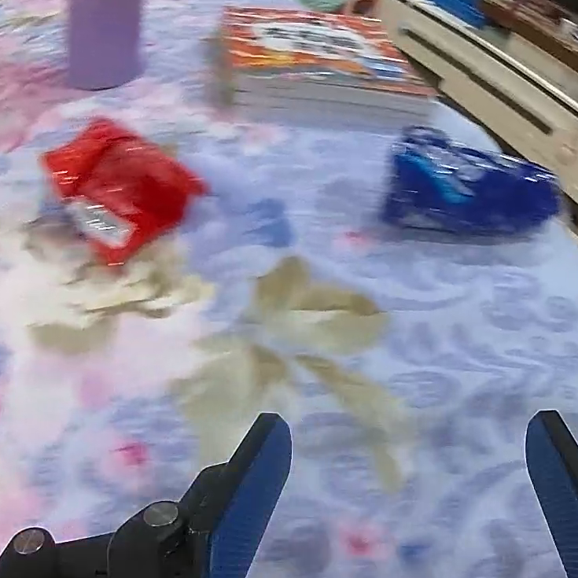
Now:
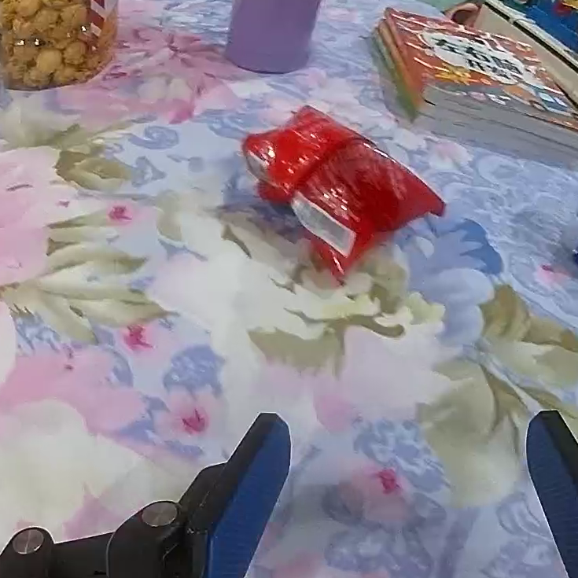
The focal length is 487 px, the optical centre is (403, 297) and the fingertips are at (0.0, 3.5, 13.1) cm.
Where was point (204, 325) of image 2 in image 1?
out of view
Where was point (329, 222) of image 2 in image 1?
[107, 219]
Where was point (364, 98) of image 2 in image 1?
[184, 98]
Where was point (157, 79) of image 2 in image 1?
out of view
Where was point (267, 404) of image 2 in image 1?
[39, 388]
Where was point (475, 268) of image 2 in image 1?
[260, 244]
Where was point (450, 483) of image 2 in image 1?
[201, 455]
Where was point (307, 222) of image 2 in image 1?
[84, 223]
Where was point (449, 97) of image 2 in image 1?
[260, 82]
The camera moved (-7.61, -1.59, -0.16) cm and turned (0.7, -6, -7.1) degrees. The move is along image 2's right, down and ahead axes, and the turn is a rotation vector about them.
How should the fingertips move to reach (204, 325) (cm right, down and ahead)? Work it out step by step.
Match in image 1: out of view, so can't triangulate
Estimated depth ≈ 16.4 cm
Right of the camera ≈ -7.1 cm
Down from the camera ≈ 1.0 cm
Offset = (right, down, depth) - fingertips = (-7.1, 1.0, 16.4) - (0.0, 3.5, 13.1) = (-7.1, -2.5, 3.3) cm
If I closed now, would that point be between the fingertips? no
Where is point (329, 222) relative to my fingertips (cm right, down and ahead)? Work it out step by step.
Match in image 1: (107, 219)
Lens distortion: too large to triangulate
Estimated depth ≈ 19.7 cm
Right of the camera = (x - centre x) * depth / focal length = (329 - 403) * 19.7 / 487 = -3.0 cm
Down from the camera = (y - centre y) * depth / focal length = (222 - 297) * 19.7 / 487 = -3.0 cm
Offset = (right, down, depth) - fingertips = (-3.0, -3.0, 19.7) - (0.0, 3.5, 13.1) = (-3.0, -6.5, 6.6) cm
If I closed now, would that point be between the fingertips? no
